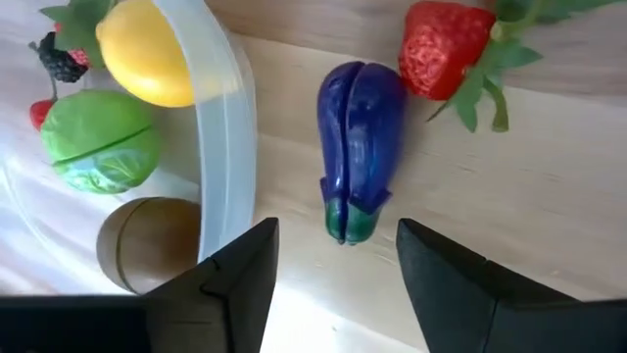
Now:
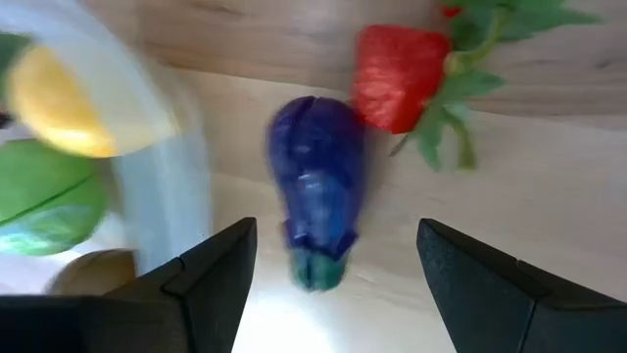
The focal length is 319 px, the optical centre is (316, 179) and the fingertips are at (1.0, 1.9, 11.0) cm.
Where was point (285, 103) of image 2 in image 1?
[335, 67]
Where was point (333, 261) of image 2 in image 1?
[366, 215]
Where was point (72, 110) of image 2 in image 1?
[152, 59]
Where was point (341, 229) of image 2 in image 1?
[377, 186]
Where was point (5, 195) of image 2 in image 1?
[80, 133]
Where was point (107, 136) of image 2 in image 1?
[178, 86]
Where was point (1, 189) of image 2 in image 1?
[78, 128]
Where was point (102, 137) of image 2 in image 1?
[173, 87]
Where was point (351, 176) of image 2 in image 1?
[390, 137]
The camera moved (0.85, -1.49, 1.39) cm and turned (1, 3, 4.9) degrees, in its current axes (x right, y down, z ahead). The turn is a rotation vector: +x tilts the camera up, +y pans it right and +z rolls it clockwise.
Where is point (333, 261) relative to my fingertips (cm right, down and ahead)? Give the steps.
In image 1: (366, 215)
Lens distortion: small
With the camera's turn undone = (366, 215) rotated by (-1, -3, -4.9) degrees = (352, 217)
Disparity in y = 217 − 261 = -44 px
Pixels from centre = 217 − 179 = 38 px
Depth = (focal length × move down − pixels from centre × move ahead) / disparity = (319 × (-1.49) − 38 × 1.39) / (-44) = (-475.31 − 52.82) / (-44) = -528.13 / (-44) = 12.0 cm
Right of the camera = (x − centre x) × depth / focal length = (333 − 316) × 12.0 / 319 = 0.6 cm
Down from the camera = (y − centre y) × depth / focal length = (261 − 179) × 12.0 / 319 = 3.1 cm
From the fingertips = (right, down, depth) − fingertips = (0.6, 3.1, 12.0) − (1.0, 1.9, 11.0) = (-0.4, 1.2, 1.0) cm
Between the fingers? maybe
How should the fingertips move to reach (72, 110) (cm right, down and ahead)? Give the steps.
In image 1: (152, 59)
Lens distortion: small
With the camera's turn undone = (152, 59) rotated by (-1, -3, -4.9) degrees = (122, 77)
Disparity in x = 122 − 72 = 50 px
Pixels from centre = 122 − 316 = -194 px
Depth = (focal length × move right − pixels from centre × move ahead) / disparity = (319 × 0.85 − (-194) × 1.39) / 50 = (271.15 − (-269.66)) / 50 = 540.81 / 50 = 10.8 cm
Right of the camera ≈ -8.4 cm
Down from the camera ≈ -2.4 cm
From the fingertips = (right, down, depth) − fingertips = (-8.4, -2.4, 10.8) − (1.0, 1.9, 11.0) = (-9.4, -4.3, -0.2) cm
Between the fingers? no
